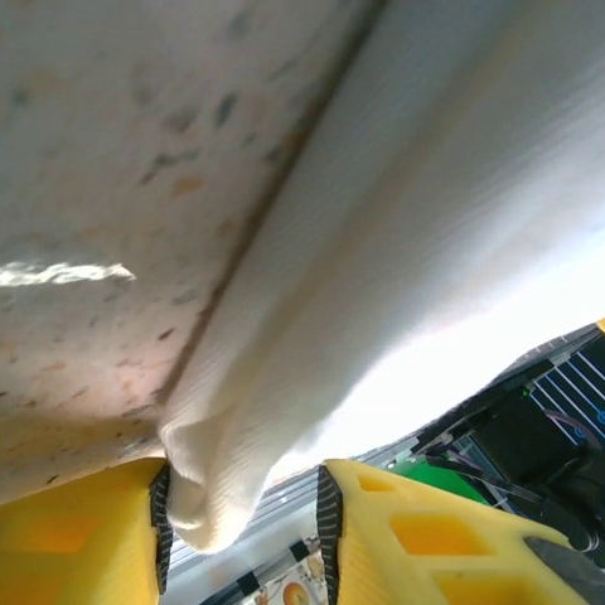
- How far is it from the fingertips to the white cloth at (453,226)? (in cm)
- 6.2 centimetres
